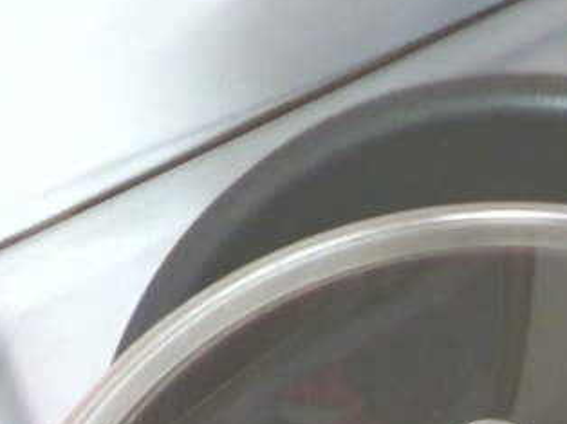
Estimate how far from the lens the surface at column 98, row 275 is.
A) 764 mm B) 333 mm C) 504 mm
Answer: B)
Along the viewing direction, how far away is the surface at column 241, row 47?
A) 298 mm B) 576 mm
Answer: A)
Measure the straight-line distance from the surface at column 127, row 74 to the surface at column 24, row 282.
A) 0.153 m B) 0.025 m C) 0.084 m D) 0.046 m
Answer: C)
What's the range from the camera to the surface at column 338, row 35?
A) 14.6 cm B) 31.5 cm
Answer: B)
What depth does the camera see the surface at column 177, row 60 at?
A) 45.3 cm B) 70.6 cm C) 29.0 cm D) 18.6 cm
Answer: C)
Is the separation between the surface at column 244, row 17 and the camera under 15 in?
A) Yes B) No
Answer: A)
